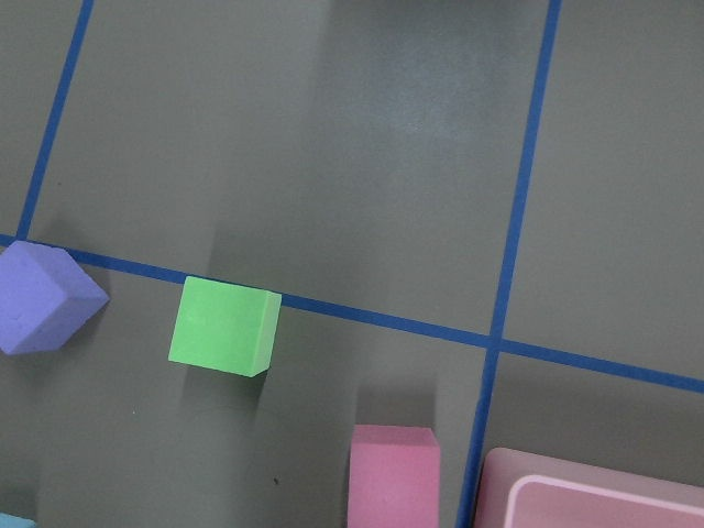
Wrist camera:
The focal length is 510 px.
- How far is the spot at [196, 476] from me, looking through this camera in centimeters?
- 40.3 centimetres
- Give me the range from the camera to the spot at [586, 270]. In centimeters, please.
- 40.5 centimetres
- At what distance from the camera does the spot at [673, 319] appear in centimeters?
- 39.9 centimetres
